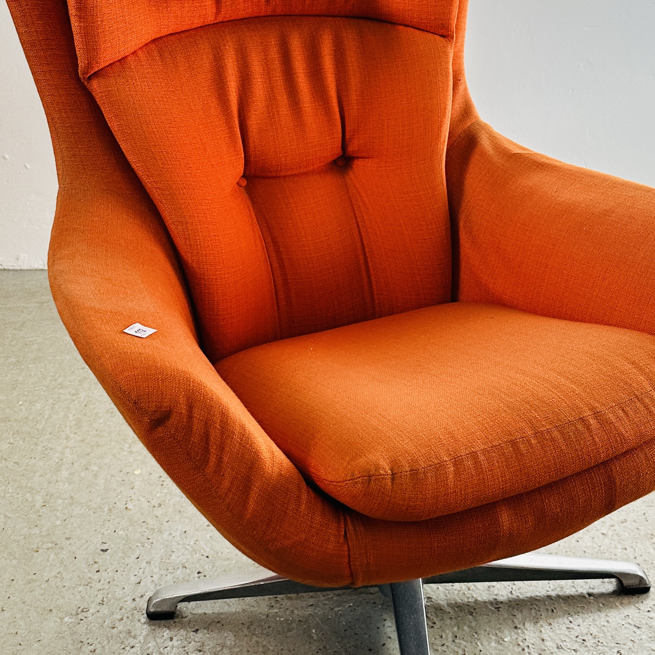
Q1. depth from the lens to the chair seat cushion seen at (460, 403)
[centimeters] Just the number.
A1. 130.2

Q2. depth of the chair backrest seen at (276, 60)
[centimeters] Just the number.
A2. 168.7

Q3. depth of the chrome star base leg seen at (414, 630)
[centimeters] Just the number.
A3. 145.9

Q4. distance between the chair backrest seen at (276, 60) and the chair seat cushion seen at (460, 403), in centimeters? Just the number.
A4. 60.1

